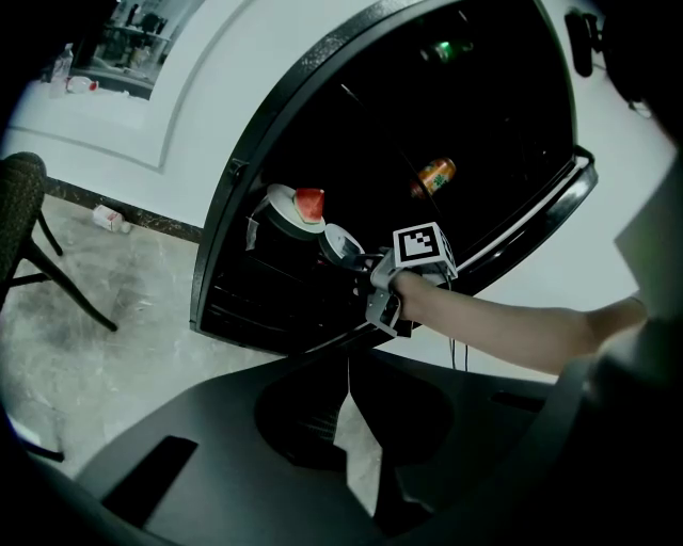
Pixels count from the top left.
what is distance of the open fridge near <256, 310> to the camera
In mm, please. It's 494 mm away.
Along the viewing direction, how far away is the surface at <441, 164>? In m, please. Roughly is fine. Around 0.28 m.
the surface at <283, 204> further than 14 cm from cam Yes
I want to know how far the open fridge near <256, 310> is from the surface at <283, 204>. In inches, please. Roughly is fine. Around 15 in.
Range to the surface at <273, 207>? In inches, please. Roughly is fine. Approximately 10 in.
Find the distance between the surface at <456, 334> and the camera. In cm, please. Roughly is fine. Close to 18 cm.
